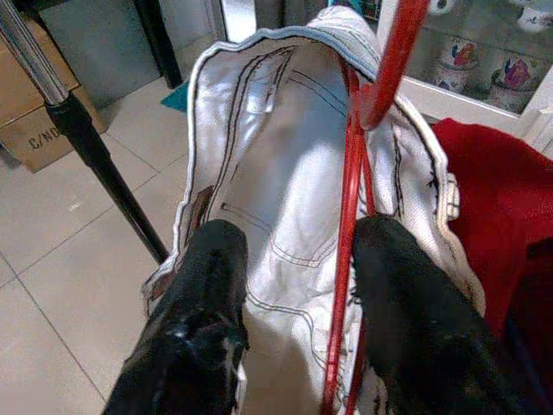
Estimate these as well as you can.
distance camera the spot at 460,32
Roughly 66.5cm from the viewpoint.
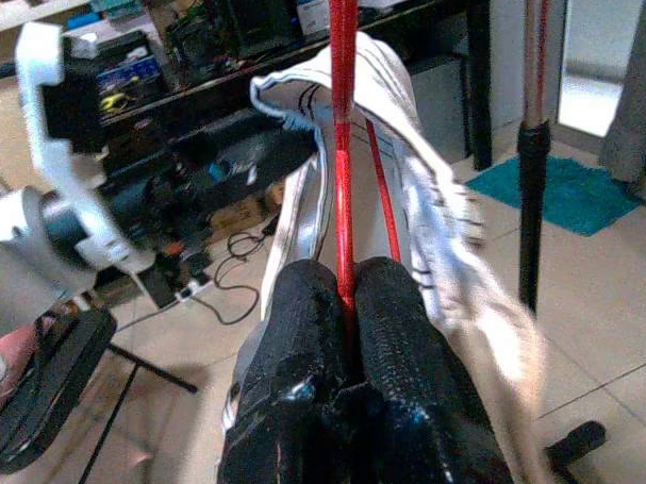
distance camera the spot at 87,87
Roughly 16.8cm from the viewpoint.
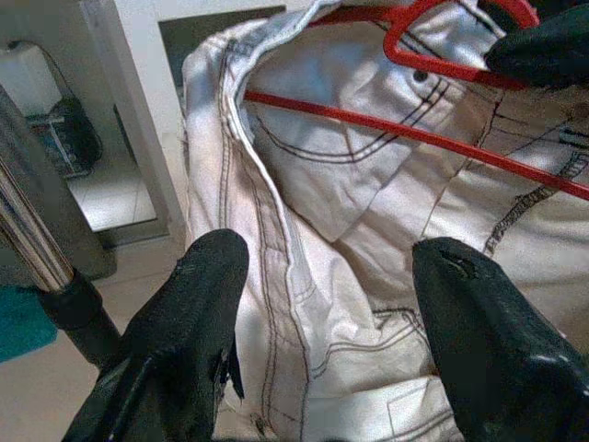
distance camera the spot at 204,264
Roughly 8.1cm from the viewpoint.
